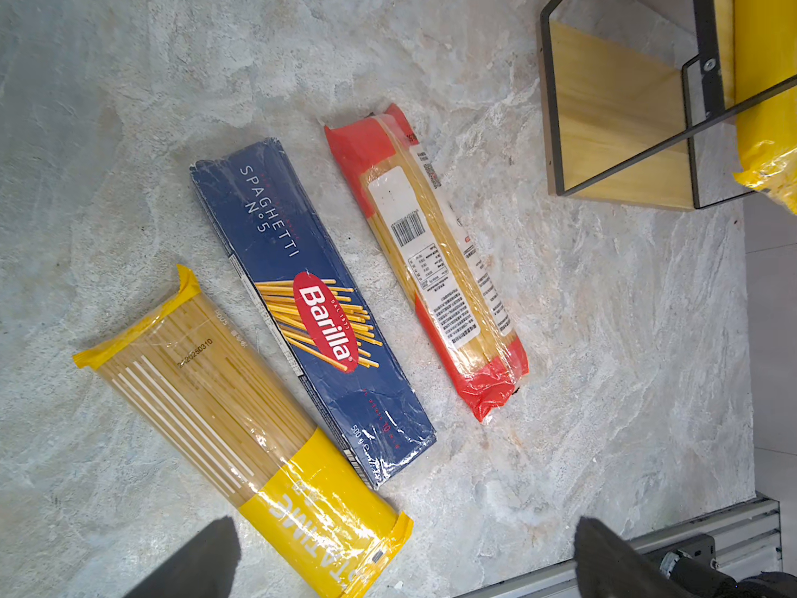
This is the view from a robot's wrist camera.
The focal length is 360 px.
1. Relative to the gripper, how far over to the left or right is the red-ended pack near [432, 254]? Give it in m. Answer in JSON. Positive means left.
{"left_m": -0.021}
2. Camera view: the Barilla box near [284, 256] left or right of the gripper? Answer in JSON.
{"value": "left"}
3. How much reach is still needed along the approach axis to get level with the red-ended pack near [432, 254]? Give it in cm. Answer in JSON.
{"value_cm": 27.7}
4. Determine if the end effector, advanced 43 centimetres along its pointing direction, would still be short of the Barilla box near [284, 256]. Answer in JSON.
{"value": false}
